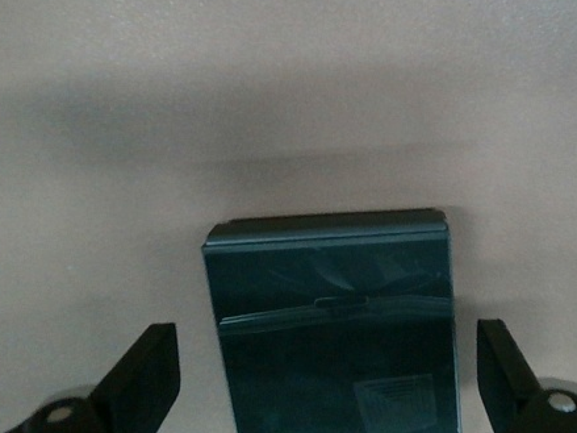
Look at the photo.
Q1. whats the distance gripper tips -> the phone near (x=333, y=341)
A1. 0.019 meters

